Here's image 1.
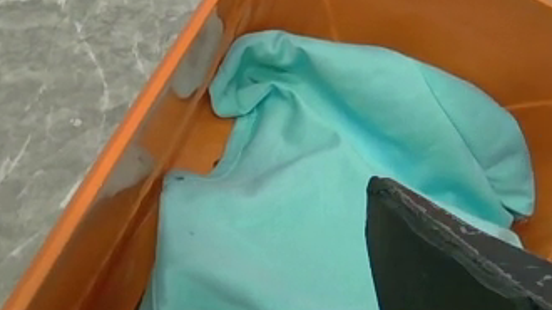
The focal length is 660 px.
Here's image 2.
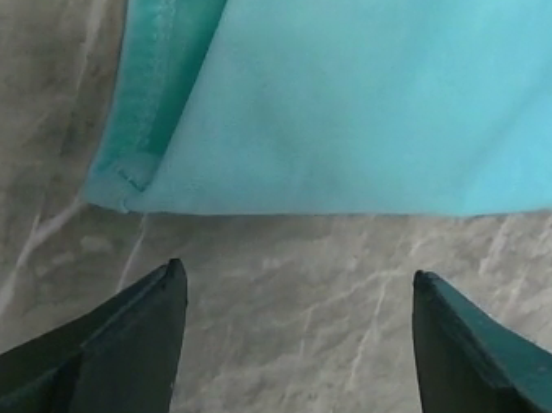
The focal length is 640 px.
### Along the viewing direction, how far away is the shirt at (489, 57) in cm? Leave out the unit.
22.6

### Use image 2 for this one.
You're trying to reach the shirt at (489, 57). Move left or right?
right

